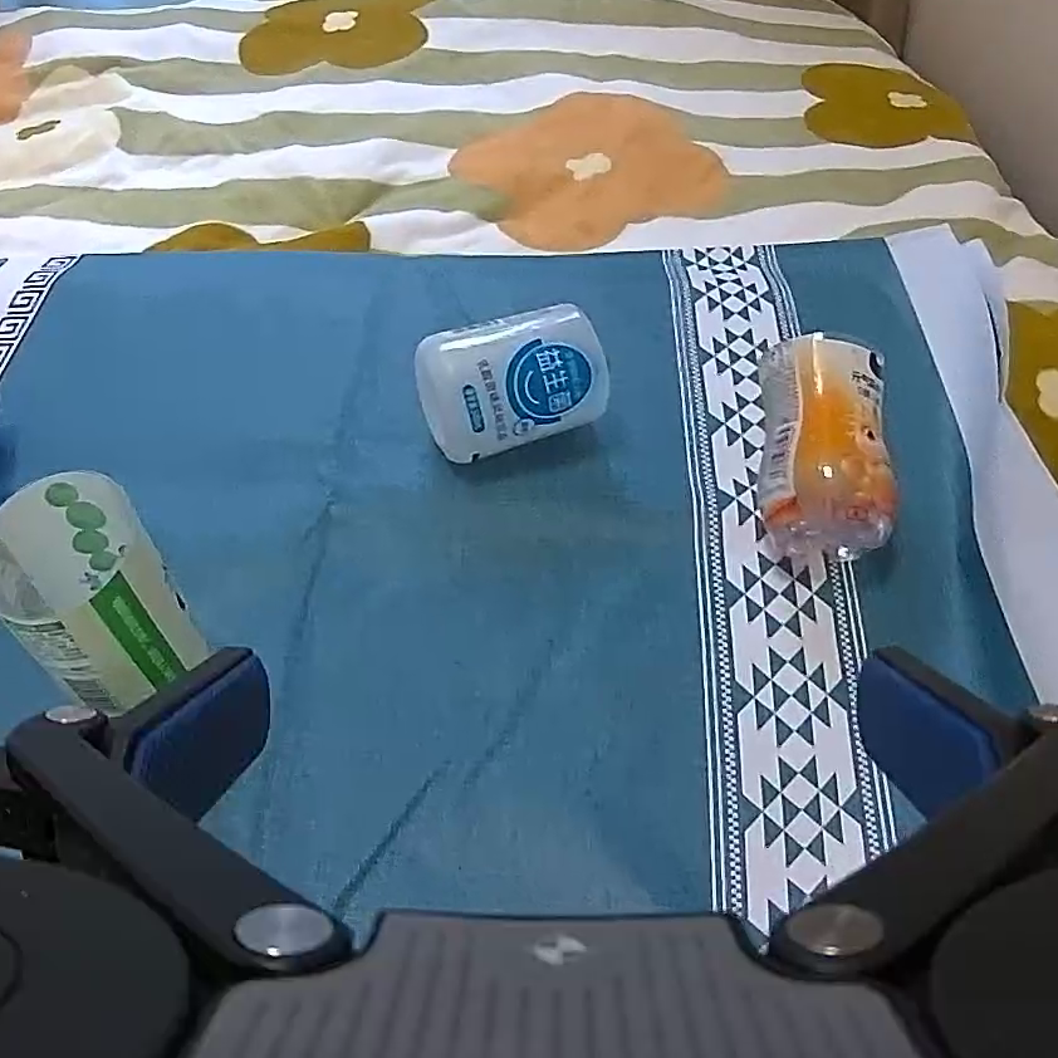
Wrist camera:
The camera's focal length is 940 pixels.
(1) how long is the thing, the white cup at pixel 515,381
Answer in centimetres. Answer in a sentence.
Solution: Tip to tip, the white cup at pixel 515,381 measures about 8.4 centimetres.
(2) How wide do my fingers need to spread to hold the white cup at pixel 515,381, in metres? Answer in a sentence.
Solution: The real width of the white cup at pixel 515,381 is roughly 0.056 metres.
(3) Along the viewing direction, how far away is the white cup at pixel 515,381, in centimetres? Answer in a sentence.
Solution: Along the camera's viewing axis, the white cup at pixel 515,381 is 40.8 centimetres out.
